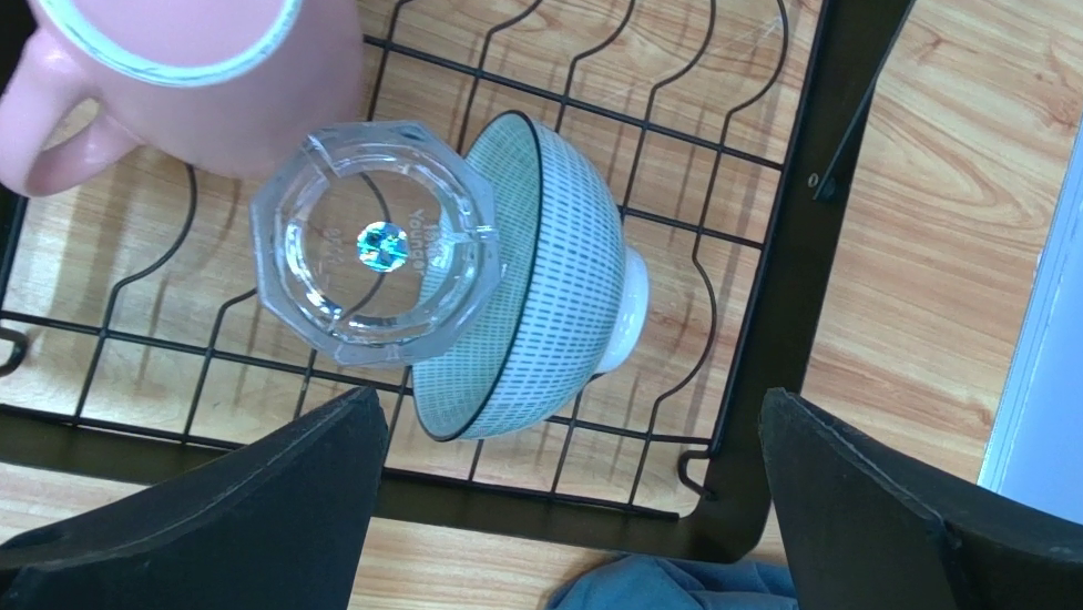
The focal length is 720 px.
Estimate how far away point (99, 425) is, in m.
0.260
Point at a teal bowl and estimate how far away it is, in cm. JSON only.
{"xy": [542, 292], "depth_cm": 19.6}
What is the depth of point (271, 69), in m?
0.168
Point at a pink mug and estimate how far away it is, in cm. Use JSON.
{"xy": [176, 42], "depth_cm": 15.9}
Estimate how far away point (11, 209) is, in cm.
23.3
